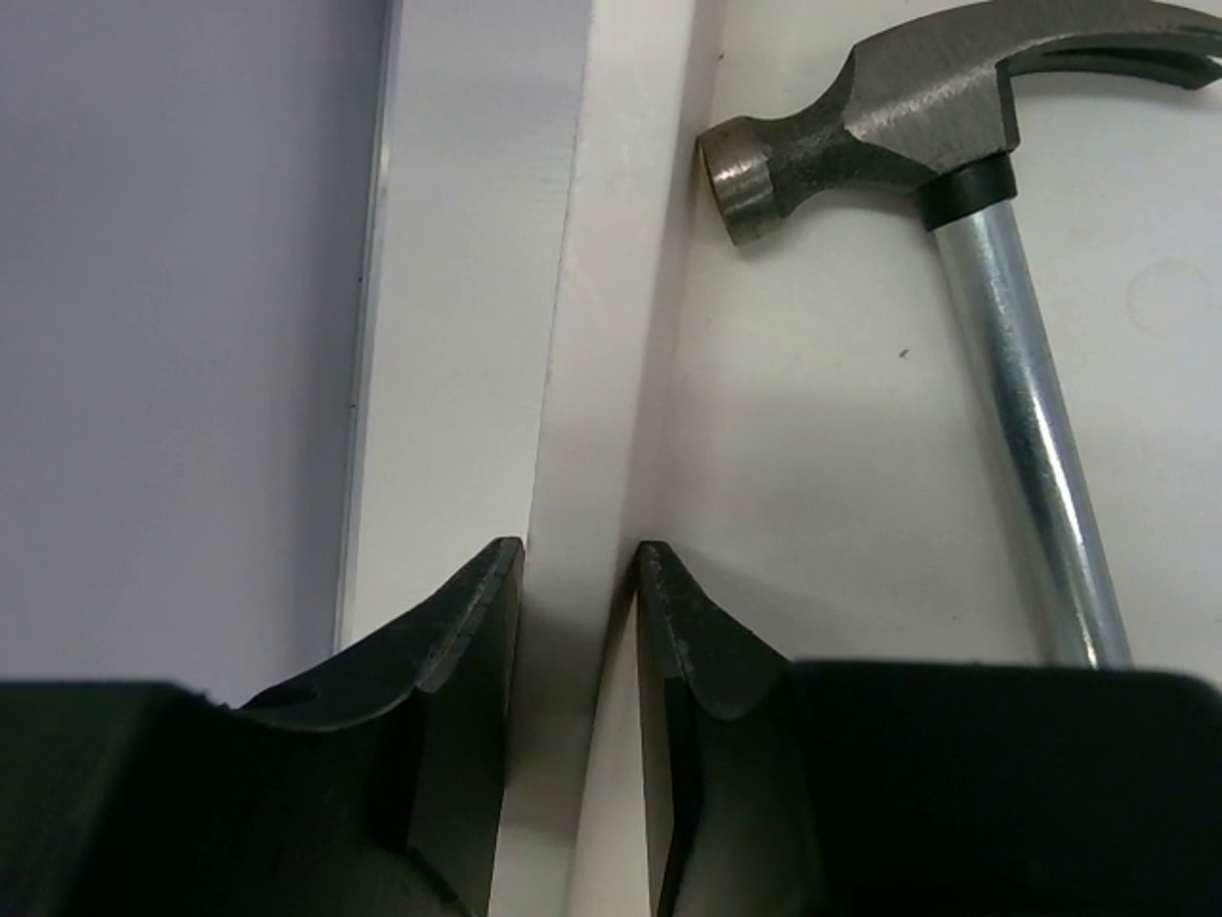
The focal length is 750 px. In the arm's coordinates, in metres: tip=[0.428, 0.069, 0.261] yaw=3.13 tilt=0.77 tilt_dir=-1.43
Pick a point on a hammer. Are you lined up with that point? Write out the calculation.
Hammer: pixel (919, 123)
Going straight down, the gripper lands at: (574, 555)
Offset right in the image ~ 0.057 m
Offset up in the image ~ 0.074 m
Image right, in the arm's axes = (cos(yaw), sin(yaw)) = (cos(3.13), sin(3.13)) = (-1.000, 0.012)
Image up, in the arm's axes = (-sin(yaw), cos(yaw)) = (-0.012, -1.000)
Move = offset right * image right + offset up * image up = 0.057 * (-1.000, 0.012) + 0.074 * (-0.012, -1.000) = (-0.058, -0.073) m
Target = tip + move = (0.428, 0.069) + (-0.058, -0.073) = (0.370, -0.004) m
Length of the move = sqrt((-0.058)**2 + (-0.073)**2) = 0.093 m
Lined up (within 0.02 m)? 0.093 >= 0.02, so no
